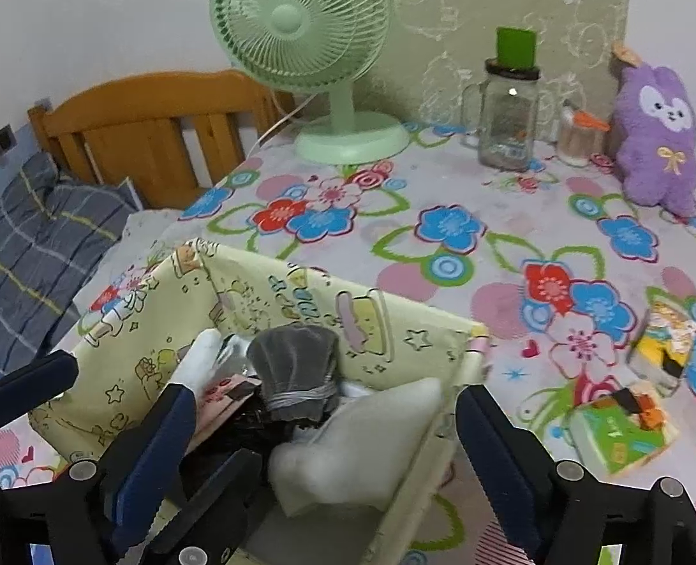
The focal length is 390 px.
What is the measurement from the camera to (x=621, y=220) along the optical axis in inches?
15.21

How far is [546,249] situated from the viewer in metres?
0.359

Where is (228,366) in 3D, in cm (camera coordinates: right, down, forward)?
(-8.1, 5.7, 25.5)

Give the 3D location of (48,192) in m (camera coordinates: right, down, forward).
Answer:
(-0.881, -0.272, 0.892)

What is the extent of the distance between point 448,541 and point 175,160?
90.4 centimetres

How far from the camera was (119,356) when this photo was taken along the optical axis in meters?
0.206

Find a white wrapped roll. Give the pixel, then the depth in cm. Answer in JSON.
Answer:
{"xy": [201, 353], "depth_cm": 24.1}

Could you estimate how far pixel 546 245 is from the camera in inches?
14.33

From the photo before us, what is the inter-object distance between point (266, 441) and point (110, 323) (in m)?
0.116

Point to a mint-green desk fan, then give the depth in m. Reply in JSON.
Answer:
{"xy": [303, 15], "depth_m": 0.345}

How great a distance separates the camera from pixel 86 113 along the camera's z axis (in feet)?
2.652

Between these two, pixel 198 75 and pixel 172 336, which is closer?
pixel 172 336

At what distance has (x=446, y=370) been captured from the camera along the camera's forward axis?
0.199 m

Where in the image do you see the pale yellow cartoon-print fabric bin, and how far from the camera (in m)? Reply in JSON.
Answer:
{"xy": [379, 315], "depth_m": 0.200}

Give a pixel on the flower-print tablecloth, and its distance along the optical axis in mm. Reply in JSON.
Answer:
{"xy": [456, 232], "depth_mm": 389}

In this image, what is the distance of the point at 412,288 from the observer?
336 millimetres

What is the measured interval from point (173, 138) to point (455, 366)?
830 mm

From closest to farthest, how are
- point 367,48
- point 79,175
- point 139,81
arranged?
point 367,48 → point 139,81 → point 79,175

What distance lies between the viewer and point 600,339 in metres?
0.274

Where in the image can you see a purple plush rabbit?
(657,136)

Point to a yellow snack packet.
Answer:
(666, 340)

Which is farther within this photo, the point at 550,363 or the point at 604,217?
the point at 604,217

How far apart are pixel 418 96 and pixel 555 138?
0.769 feet
